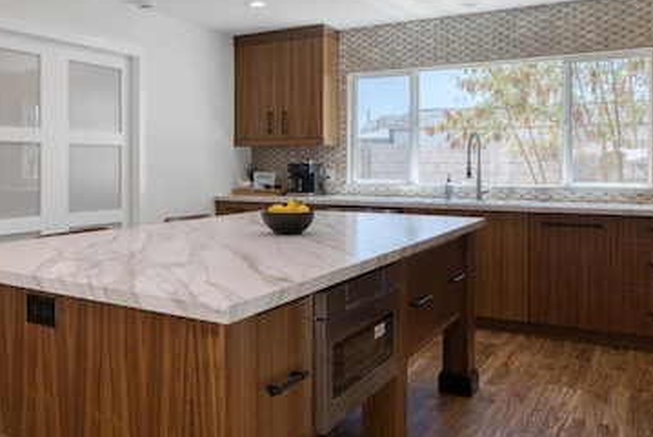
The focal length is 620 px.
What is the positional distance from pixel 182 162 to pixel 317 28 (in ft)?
5.60

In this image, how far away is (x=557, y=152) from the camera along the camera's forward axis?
5169mm

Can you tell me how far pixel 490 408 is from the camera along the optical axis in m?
3.23

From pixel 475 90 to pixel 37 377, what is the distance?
14.8ft

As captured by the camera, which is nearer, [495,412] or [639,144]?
[495,412]

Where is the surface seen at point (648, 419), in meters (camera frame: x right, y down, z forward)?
(1.48, 0.93, 3.17)

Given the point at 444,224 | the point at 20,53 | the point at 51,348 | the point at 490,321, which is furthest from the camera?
the point at 490,321

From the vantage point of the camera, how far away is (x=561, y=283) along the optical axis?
14.7 feet

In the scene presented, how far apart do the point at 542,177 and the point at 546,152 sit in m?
0.21

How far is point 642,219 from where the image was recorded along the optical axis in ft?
13.9

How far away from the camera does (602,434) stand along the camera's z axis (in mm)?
2971

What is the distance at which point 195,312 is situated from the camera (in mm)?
1354

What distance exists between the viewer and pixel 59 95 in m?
4.21

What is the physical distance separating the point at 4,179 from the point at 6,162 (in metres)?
0.11

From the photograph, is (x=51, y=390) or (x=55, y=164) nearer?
(x=51, y=390)

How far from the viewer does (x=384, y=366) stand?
2.26 m

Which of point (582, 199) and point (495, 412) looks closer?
point (495, 412)

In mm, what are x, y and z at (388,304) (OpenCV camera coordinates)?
(209, 298, 2252)

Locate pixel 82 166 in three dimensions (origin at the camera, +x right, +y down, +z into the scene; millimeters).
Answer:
(-1827, -387, 4485)

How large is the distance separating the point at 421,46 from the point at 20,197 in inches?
139

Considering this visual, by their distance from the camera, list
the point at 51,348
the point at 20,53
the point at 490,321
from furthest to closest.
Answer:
the point at 490,321
the point at 20,53
the point at 51,348

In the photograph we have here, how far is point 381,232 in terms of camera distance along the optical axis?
2.76 meters

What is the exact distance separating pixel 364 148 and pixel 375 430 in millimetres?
3763
